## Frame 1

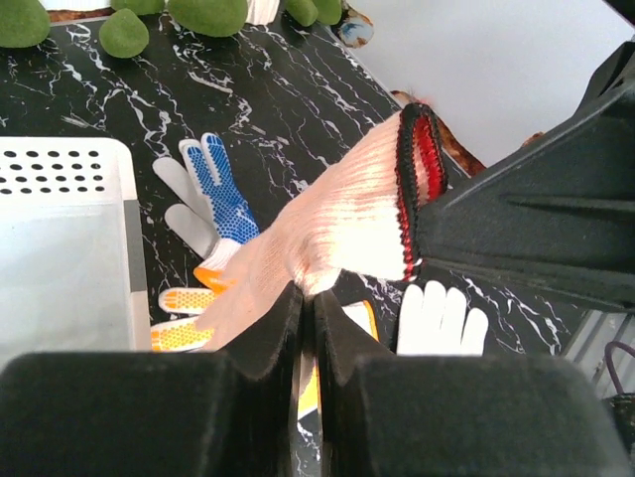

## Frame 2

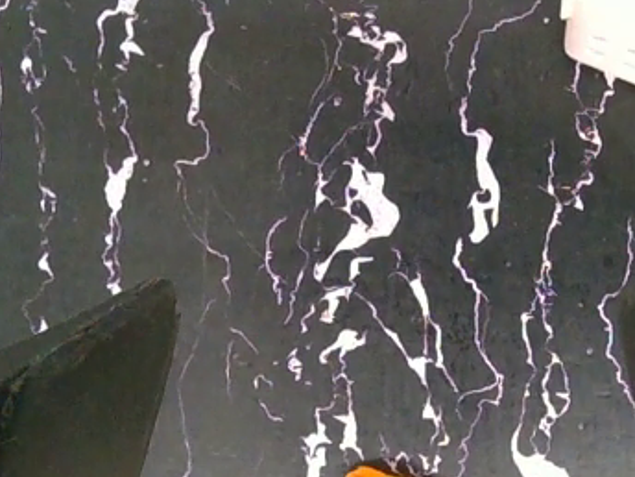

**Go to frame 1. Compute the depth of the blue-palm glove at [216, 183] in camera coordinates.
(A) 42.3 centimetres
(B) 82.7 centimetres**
A

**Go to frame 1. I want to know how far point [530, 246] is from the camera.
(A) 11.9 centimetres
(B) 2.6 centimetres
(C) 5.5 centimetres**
A

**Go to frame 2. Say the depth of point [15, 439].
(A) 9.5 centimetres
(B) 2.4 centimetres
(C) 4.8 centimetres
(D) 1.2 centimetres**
A

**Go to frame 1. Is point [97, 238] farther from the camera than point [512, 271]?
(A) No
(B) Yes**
B

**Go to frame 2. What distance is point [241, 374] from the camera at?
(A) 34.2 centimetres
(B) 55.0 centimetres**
A

